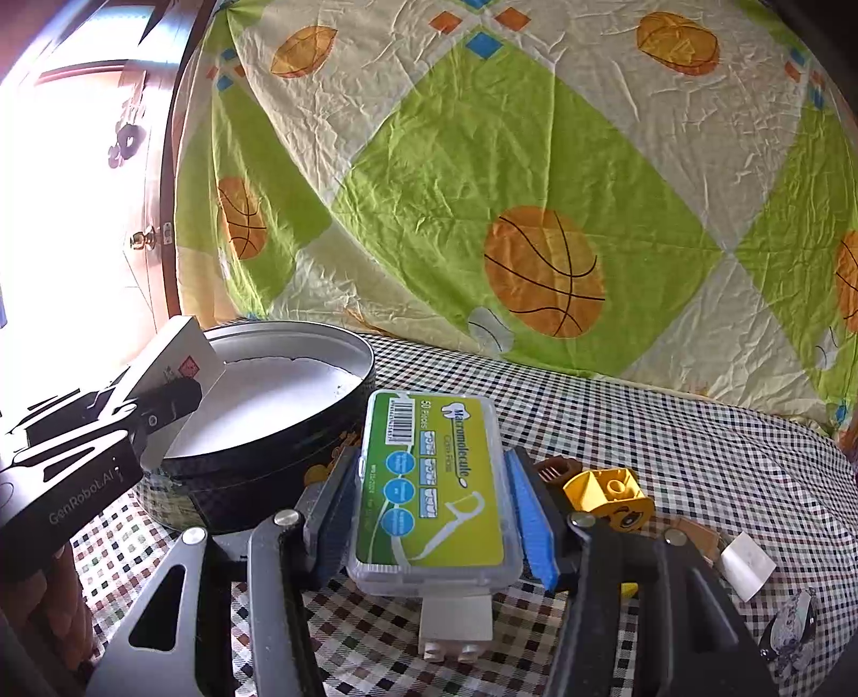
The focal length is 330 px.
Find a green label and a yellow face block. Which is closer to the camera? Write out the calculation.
Green label: pixel (427, 499), depth ≈ 9.6 cm
Yellow face block: pixel (612, 495), depth ≈ 17.2 cm
Depths: 9.6 < 17.2
Closer to the camera: green label
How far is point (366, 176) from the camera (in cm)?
38.0
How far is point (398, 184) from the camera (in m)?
0.374
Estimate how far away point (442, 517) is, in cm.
9.1
